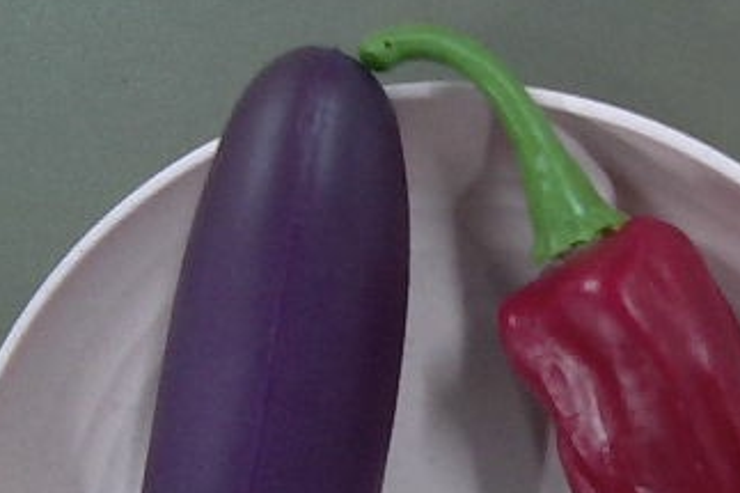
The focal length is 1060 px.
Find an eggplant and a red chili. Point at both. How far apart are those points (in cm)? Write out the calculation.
Eggplant: pixel (285, 340), depth: about 16.2 cm
Red chili: pixel (626, 340), depth: about 16.1 cm
Difference in the image plane: about 5.2 cm
Depth difference = 16.2 - 16.1 = 0.1 cm
Total distance = sqrt(difference in the image plane^2 + depth difference^2) = sqrt(5.2^2 + 0.1^2) = 5.2 cm
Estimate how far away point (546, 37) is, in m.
0.213
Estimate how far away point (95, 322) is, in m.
0.207
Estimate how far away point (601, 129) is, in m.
0.186
